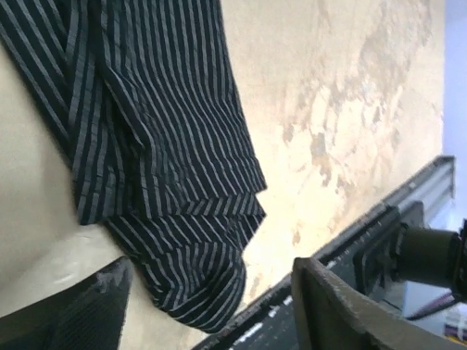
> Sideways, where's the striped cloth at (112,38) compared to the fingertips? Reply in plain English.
From here, 0.044 m to the left.
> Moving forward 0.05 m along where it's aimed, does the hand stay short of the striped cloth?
Yes
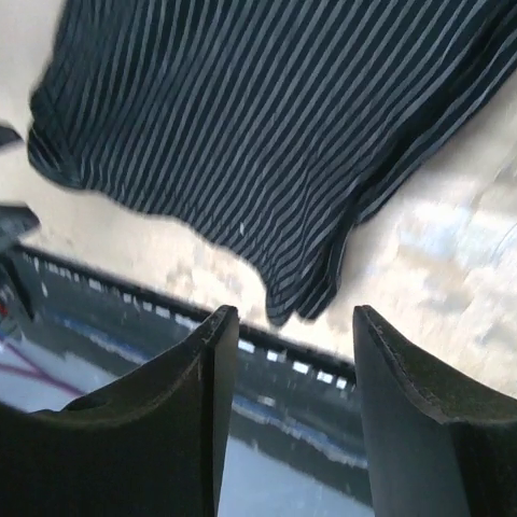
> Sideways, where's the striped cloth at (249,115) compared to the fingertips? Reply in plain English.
From here, 0.020 m to the left.
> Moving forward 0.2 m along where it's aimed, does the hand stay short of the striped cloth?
No
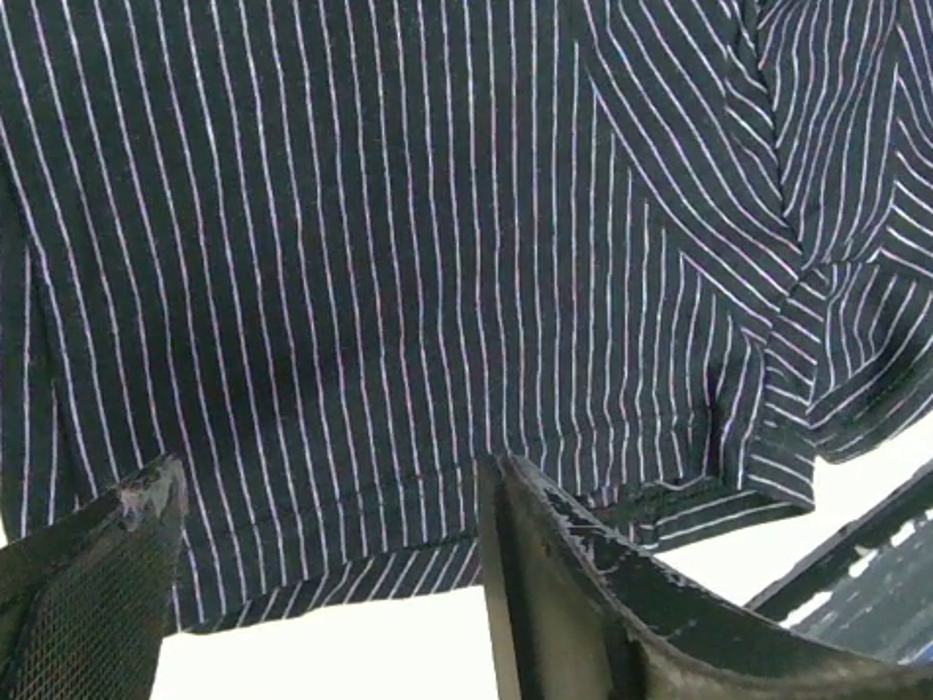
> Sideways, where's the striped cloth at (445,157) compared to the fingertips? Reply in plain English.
From here, 0.019 m to the right.
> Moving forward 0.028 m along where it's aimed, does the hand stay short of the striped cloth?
Yes
